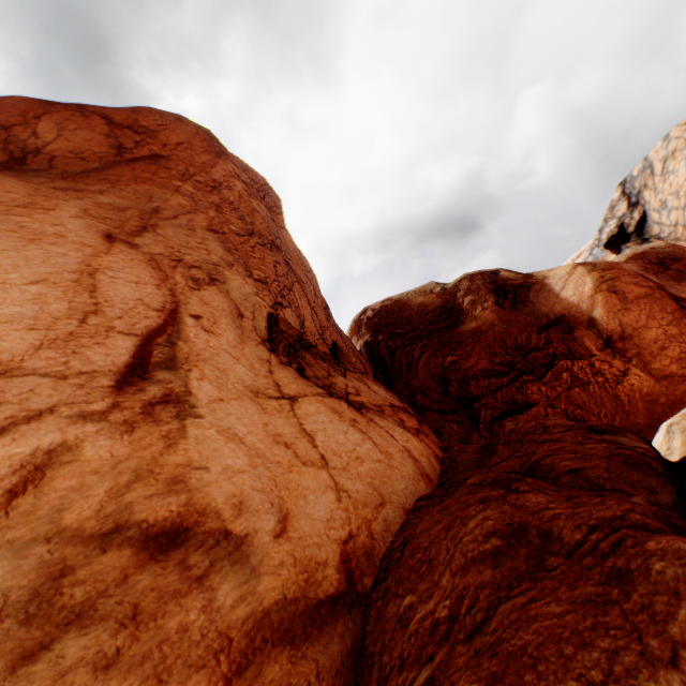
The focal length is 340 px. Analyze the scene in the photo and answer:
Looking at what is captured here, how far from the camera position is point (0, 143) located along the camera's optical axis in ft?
26.7

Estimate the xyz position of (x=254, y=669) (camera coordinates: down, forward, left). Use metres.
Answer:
(3.36, 3.53, 0.91)

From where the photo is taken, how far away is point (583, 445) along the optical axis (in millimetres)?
4598

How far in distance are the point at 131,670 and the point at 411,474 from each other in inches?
183

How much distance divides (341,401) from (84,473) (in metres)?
4.63

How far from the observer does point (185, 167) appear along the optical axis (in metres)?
10.0

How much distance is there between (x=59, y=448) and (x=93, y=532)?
1.04 metres

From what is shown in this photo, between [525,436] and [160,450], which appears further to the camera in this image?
[525,436]

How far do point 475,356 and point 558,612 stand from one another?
51.3ft

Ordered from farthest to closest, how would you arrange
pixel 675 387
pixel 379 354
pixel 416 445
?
pixel 379 354, pixel 675 387, pixel 416 445

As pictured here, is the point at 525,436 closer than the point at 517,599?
No

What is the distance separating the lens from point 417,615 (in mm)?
3637

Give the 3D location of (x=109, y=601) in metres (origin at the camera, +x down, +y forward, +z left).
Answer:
(2.65, 3.52, 2.39)

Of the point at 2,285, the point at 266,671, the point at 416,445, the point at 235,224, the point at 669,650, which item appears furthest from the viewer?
the point at 235,224

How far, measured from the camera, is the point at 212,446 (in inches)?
187

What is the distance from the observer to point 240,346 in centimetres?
705

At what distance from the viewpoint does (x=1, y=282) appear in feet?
16.3

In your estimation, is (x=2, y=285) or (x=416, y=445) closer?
(x=2, y=285)

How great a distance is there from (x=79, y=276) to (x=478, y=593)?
7018 mm

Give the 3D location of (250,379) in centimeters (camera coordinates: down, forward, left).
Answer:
(71, 658, 178)

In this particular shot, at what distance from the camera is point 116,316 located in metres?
5.52

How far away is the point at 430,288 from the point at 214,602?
19.7 meters

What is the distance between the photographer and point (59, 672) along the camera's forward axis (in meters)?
3.02
